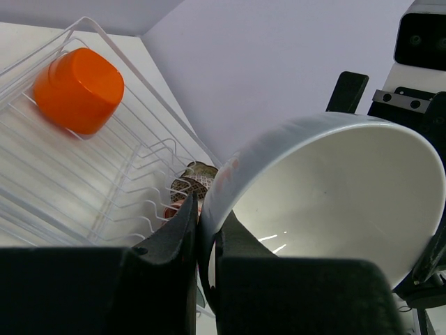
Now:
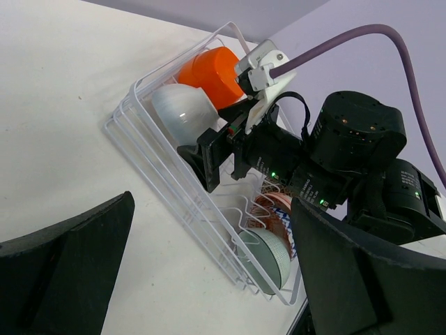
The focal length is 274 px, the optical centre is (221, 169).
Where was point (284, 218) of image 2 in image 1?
hidden
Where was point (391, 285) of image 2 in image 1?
on the gripper
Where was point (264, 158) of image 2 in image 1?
moved
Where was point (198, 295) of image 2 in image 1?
out of view
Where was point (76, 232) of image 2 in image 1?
on the gripper
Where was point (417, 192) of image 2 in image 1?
moved
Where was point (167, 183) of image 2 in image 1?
[46, 226]
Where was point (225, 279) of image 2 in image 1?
hidden
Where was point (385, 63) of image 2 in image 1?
[268, 42]
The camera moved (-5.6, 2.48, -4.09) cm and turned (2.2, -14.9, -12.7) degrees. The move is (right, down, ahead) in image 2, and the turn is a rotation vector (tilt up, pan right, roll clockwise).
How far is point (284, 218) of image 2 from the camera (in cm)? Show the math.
Same point in image 1: hidden, so can't triangulate
Depth ≈ 46.7 cm
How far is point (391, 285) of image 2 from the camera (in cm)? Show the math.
Same point in image 1: it moves with the camera, so can't triangulate
Depth ≈ 5.9 cm
